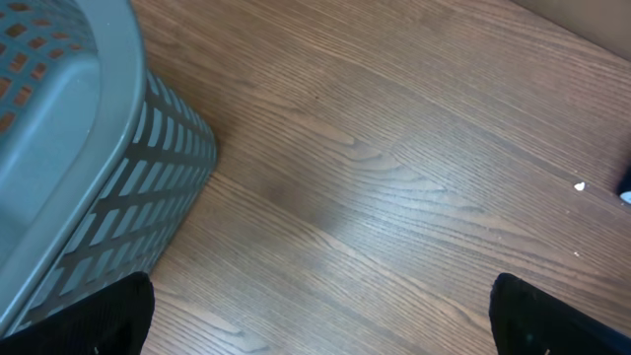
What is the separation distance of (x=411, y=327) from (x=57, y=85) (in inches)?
21.16

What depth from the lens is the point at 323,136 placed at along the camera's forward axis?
0.411 m

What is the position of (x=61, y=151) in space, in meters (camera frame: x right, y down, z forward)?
(-0.321, -0.034, 0.398)

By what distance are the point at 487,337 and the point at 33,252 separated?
0.460 m

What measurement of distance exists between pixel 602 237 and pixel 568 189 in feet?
0.239

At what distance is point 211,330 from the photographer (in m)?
0.409

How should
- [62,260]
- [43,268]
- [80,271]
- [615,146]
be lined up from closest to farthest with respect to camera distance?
[43,268]
[62,260]
[80,271]
[615,146]

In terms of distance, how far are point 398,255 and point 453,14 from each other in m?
0.319

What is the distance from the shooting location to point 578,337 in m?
0.063

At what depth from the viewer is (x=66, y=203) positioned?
0.493 feet

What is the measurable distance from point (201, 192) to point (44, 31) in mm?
236

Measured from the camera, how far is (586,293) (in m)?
0.398

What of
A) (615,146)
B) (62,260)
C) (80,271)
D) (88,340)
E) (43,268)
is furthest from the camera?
(615,146)

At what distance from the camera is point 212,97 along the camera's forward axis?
0.416 meters

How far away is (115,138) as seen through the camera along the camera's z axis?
0.494 ft

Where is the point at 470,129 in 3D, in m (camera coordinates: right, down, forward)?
(0.196, -0.062, 0.407)

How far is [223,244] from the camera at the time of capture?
411 mm

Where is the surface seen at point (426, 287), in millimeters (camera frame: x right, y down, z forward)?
(138, 138, 403)

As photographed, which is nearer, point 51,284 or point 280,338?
point 51,284

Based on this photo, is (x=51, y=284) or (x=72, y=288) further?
(x=72, y=288)

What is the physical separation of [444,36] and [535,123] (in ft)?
0.529

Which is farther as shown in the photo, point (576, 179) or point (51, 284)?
point (576, 179)

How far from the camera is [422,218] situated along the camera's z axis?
405 mm
